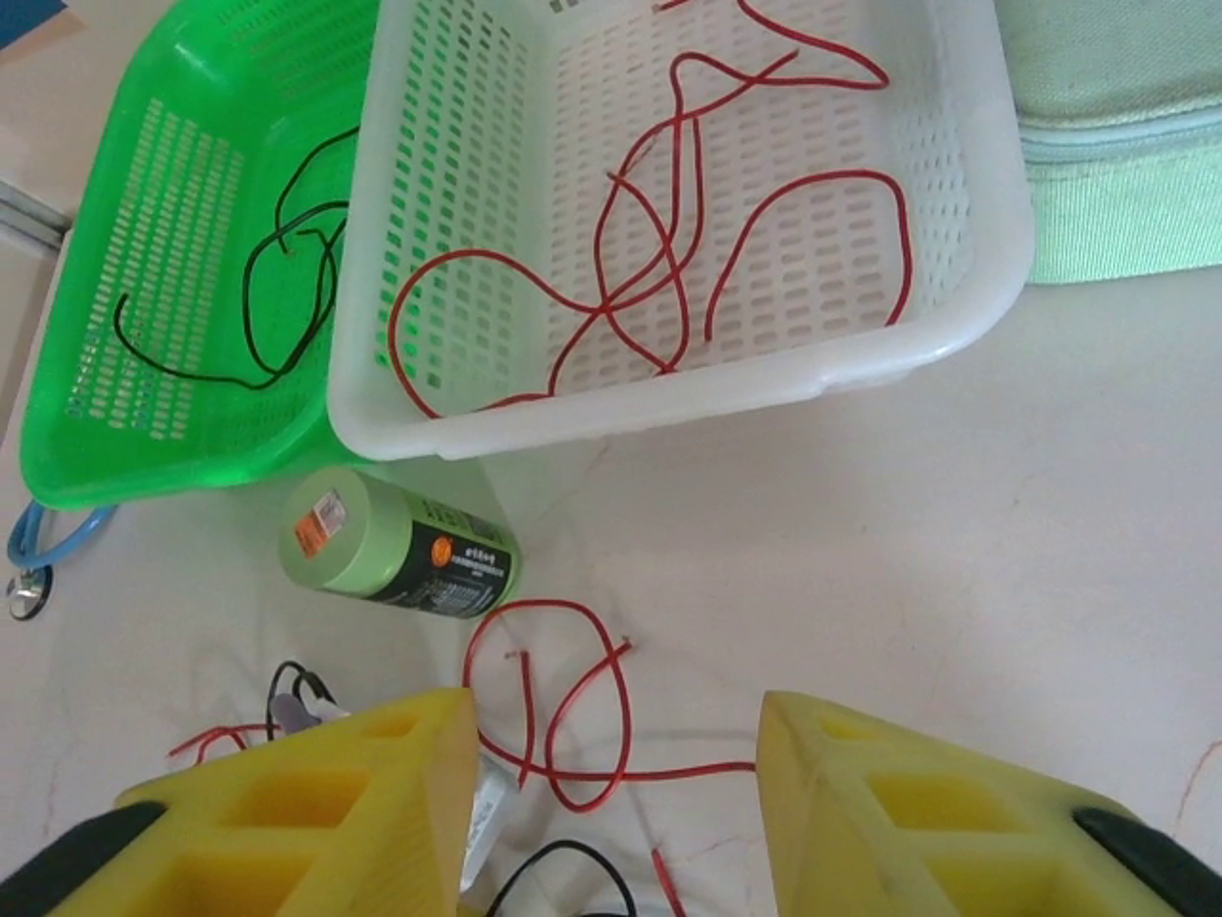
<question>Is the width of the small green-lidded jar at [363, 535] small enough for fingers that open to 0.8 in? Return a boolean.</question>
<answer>False</answer>
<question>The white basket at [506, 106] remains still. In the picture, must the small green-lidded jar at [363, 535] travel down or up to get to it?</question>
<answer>Up.</answer>
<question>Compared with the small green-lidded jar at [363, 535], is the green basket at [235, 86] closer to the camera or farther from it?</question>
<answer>Farther.</answer>
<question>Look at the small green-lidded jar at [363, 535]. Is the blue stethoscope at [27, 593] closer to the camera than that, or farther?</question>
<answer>Farther.</answer>
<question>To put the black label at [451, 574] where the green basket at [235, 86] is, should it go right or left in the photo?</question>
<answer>Left.</answer>
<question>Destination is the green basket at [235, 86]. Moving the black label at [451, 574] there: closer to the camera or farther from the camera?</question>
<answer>Farther.</answer>
